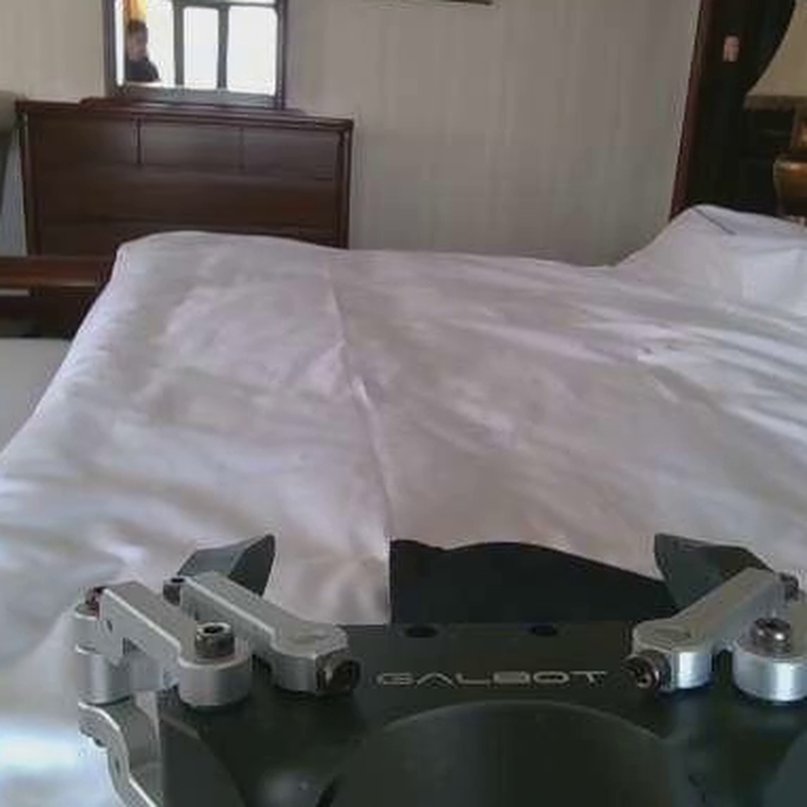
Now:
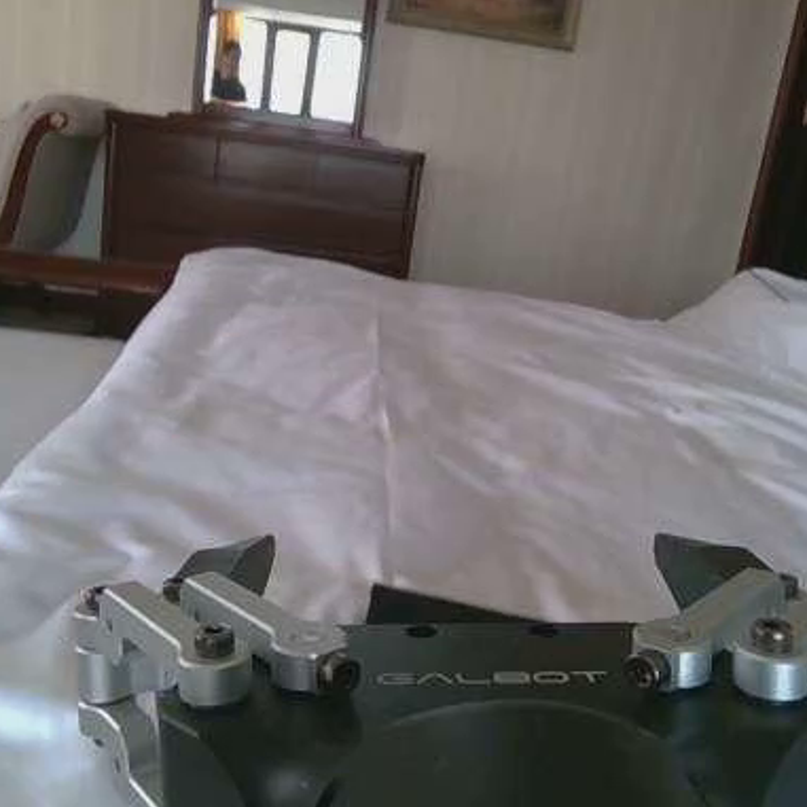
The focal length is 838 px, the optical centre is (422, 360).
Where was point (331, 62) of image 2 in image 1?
[244, 34]
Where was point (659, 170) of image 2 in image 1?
[587, 117]
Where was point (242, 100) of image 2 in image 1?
[155, 80]
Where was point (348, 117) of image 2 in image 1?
[269, 89]
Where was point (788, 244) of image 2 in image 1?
[720, 179]
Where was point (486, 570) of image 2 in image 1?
[493, 531]
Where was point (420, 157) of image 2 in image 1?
[348, 123]
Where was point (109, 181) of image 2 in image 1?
[27, 175]
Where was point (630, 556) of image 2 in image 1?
[630, 501]
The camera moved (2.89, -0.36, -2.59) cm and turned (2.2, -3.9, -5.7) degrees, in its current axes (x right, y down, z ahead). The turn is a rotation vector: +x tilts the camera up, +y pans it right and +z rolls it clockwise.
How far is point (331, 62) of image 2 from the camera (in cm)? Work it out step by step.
In image 1: (244, 34)
Lens distortion: small
Corrected for the turn = (244, 34) rotated by (-2.2, 3.9, 5.7) degrees = (336, 61)
Shift in x = 336 - 331 = 5 px, too small to triangulate
Depth ~ 342.1 cm
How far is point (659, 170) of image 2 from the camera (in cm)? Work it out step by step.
In image 1: (587, 117)
Lens distortion: small
Corrected for the turn = (587, 117) rotated by (-2.2, 3.9, 5.7) degrees = (667, 168)
Shift in x = 667 - 659 = 8 px, too small to triangulate
Depth ~ 371.7 cm
